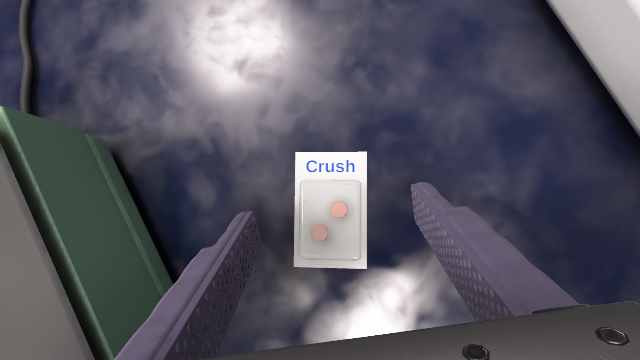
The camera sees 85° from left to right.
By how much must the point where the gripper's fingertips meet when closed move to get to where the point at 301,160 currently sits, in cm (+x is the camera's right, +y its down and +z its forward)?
(-2.2, -3.5, 3.9)

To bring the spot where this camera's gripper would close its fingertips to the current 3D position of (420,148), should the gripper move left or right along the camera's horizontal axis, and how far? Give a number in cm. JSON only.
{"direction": "right", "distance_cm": 6.1}

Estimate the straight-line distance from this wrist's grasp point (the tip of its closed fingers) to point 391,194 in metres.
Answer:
0.053

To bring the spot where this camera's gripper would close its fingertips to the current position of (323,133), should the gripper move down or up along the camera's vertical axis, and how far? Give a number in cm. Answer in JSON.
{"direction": "up", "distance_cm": 5.4}

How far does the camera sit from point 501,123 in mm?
236

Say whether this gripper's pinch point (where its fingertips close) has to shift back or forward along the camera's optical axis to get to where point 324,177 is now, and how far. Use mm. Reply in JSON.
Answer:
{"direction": "forward", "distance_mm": 36}

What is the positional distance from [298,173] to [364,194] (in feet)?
0.159

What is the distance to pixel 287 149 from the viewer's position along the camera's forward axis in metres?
0.248

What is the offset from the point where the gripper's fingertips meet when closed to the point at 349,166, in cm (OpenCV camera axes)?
(1.2, -3.1, 3.5)

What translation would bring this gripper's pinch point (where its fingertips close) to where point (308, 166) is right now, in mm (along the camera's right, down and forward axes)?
(-17, -31, 37)

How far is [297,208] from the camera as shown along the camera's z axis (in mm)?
243

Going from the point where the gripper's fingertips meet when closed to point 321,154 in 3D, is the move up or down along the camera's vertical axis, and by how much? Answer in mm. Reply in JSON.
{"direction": "up", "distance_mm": 39}

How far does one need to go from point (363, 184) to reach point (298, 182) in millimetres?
45

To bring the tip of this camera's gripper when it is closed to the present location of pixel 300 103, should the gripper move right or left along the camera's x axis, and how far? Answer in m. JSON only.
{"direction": "left", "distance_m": 0.022}

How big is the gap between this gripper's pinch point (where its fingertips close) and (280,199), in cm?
5.4

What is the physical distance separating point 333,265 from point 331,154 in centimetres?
7.7

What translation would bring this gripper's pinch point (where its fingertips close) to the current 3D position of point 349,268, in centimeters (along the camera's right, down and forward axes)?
(1.2, 3.9, 3.0)

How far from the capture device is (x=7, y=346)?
123 millimetres

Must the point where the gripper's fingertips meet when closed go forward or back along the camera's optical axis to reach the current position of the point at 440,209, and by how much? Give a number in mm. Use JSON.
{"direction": "back", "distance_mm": 51}

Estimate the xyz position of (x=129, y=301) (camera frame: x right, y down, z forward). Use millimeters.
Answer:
(-104, 66, 189)
